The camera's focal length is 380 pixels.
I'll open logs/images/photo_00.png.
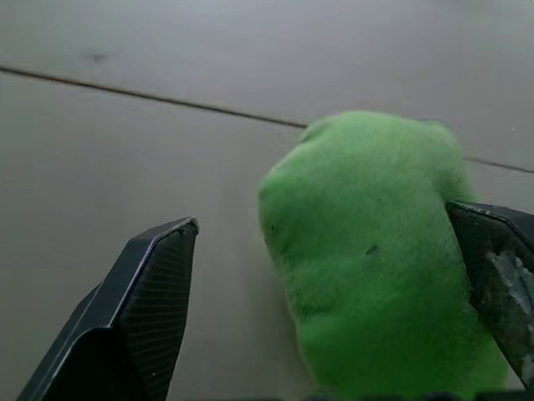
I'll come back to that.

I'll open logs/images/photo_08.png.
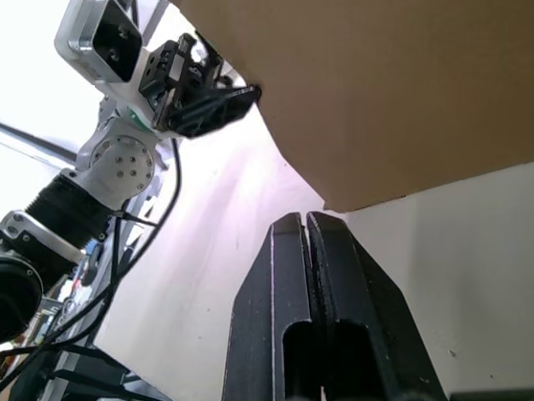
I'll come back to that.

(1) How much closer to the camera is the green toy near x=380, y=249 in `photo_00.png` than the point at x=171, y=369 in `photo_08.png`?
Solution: 0.226 m
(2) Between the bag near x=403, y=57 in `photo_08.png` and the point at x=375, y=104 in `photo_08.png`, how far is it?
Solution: around 0.026 m
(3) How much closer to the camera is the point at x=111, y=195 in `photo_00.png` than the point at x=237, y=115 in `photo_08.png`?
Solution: 0.103 m
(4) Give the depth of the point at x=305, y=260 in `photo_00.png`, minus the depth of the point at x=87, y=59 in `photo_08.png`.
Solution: -0.124 m
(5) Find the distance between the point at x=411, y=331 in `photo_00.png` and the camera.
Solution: around 0.091 m
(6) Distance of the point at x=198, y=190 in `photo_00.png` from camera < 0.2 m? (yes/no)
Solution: yes
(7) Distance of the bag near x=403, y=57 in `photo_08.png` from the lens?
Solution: around 0.139 m
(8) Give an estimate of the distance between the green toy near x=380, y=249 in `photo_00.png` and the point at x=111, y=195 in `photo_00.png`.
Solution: around 0.093 m
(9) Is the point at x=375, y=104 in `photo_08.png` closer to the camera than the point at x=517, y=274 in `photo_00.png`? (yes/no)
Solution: no
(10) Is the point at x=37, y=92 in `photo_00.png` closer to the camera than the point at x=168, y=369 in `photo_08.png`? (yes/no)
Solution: yes
